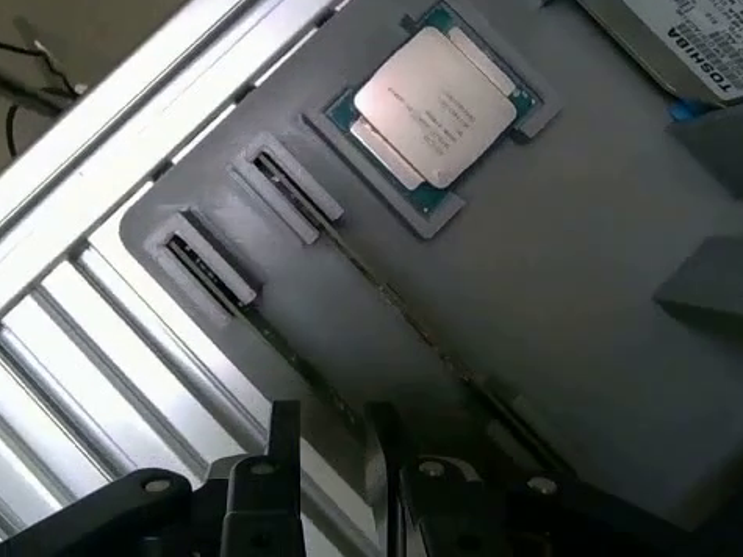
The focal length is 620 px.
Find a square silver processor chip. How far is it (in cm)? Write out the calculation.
Position in the image: (429, 99)
Edge pixels: (393, 55), (486, 148)
Apparent size = √((486 − 393)² + (148 − 55)²) = 132 px
Actual size ≈ 4.2 cm
Depth = focal length × actual size / apparent size = 620 × 4.2 / 132 = 19.7 cm
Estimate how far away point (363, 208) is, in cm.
20.6
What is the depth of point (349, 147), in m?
0.198
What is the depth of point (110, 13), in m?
1.081
